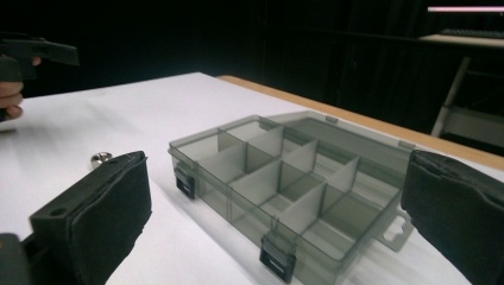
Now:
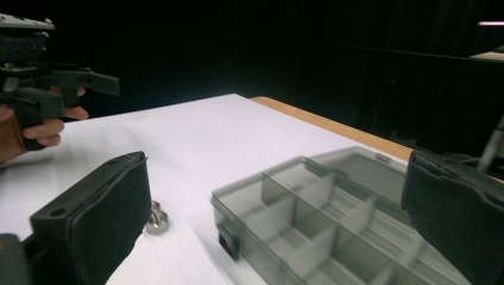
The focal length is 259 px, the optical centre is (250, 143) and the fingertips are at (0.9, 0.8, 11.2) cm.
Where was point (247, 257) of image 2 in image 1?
[203, 196]
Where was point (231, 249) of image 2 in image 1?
[187, 190]
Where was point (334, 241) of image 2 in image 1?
[278, 178]
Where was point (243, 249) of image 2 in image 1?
[198, 190]
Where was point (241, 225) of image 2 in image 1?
[194, 164]
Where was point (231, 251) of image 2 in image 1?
[187, 191]
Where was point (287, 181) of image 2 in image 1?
[241, 135]
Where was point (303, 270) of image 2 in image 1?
[250, 196]
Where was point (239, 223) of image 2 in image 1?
[192, 163]
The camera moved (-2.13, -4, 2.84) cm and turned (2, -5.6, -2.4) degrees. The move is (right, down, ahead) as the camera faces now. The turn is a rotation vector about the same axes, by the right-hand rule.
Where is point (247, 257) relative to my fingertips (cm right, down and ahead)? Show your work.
Same point in image 1: (203, 196)
Lens distortion: small
With the camera's turn undone = (203, 196) rotated by (-2, 5.6, 2.4) degrees = (226, 203)
Parallax in y = 203 - 257 = -54 px
Pixels from centre = 203 - 143 = 60 px
Depth = (focal length * move down - pixels from centre * move ahead) / parallax = (259 * (-4) - 60 * 2.84) / (-54) = (-1036 - 170.4) / (-54) = -1206.4 / (-54) = 22.3 cm
Right of the camera = (x - centre x) * depth / focal length = (247 - 250) * 22.3 / 259 = -0.3 cm
Down from the camera = (y - centre y) * depth / focal length = (257 - 143) * 22.3 / 259 = 9.8 cm
Offset = (right, down, depth) - fingertips = (-0.3, 9.8, 22.3) - (0.9, 0.8, 11.2) = (-1.2, 9.0, 11.1) cm
Would closing now pinch that exact spot? no
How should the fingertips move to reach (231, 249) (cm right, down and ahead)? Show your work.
Same point in image 1: (187, 190)
Lens distortion: small
With the camera's turn undone = (187, 190) rotated by (-2, 5.6, 2.4) degrees = (211, 196)
Parallax in y = 196 - 249 = -53 px
Pixels from centre = 196 - 143 = 53 px
Depth = (focal length * move down - pixels from centre * move ahead) / parallax = (259 * (-4) - 53 * 2.84) / (-53) = (-1036 - 150.52) / (-53) = -1186.52 / (-53) = 22.4 cm
Right of the camera = (x - centre x) * depth / focal length = (231 - 250) * 22.4 / 259 = -1.6 cm
Down from the camera = (y - centre y) * depth / focal length = (249 - 143) * 22.4 / 259 = 9.2 cm
Offset = (right, down, depth) - fingertips = (-1.6, 9.2, 22.4) - (0.9, 0.8, 11.2) = (-2.5, 8.4, 11.2) cm
Would closing now pinch that exact spot? no
